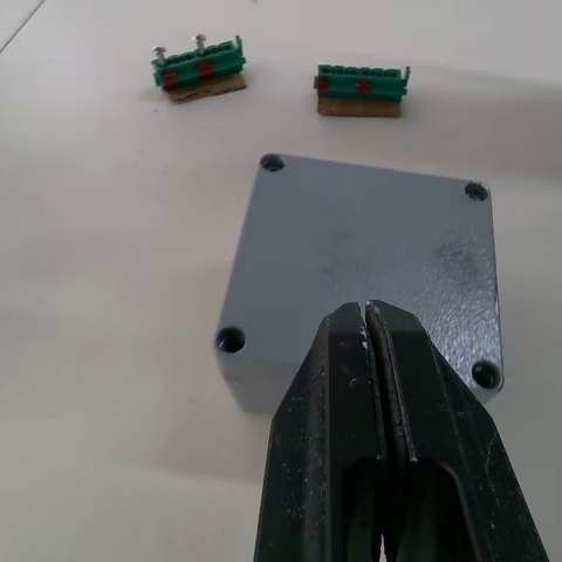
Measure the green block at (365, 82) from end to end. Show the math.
Physical span ≈ 4.8 cm
Opposite edges: (314, 81), (406, 84)
Span in pixels = √((406 - 314)² + (84 - 81)²) = 92 px
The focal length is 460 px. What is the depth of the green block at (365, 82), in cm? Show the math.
Distance from the camera = focal length × physical span / span in pixels = 460 × 4.8 / 92 = 24.0 cm
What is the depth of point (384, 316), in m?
0.081
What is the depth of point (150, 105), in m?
0.234
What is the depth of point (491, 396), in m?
0.124
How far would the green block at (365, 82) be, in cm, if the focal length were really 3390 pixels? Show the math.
Distance from the camera = focal length × physical span / span in pixels = 3390 × 4.8 / 92 = 176.9 cm
